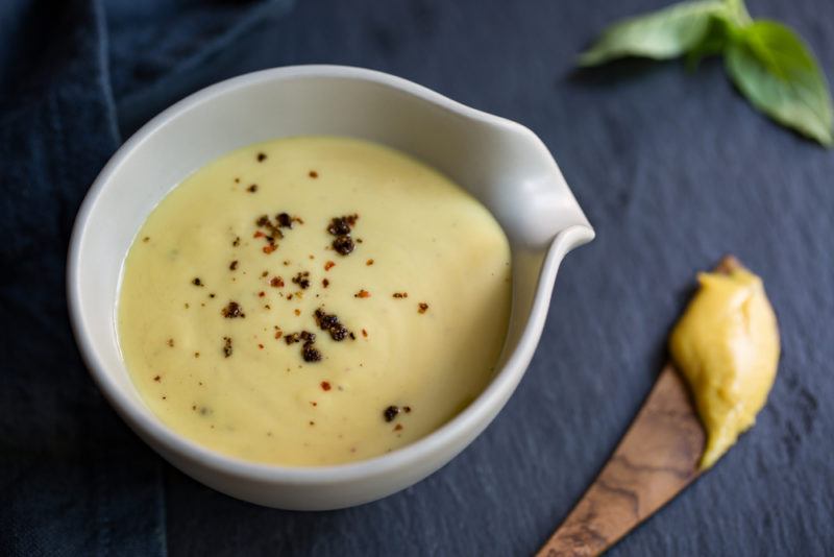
Measured across, the dollop of mustard seen at x=728, y=355 comes to 3.0 centimeters.
Along the camera's viewing axis, the dollop of mustard seen at x=728, y=355 is 43.6 centimeters out.
The bowl rim seen at x=345, y=469 is approximately 11.2 centimeters in width.
The true length of the dollop of mustard seen at x=728, y=355, not its pixel size, is 5.7 centimeters.
The real-world width of the white ceramic bowl seen at x=321, y=112 is close to 11.3 centimeters.
The creamy yellow sauce seen at x=371, y=293 has a width of 9.8 centimeters.
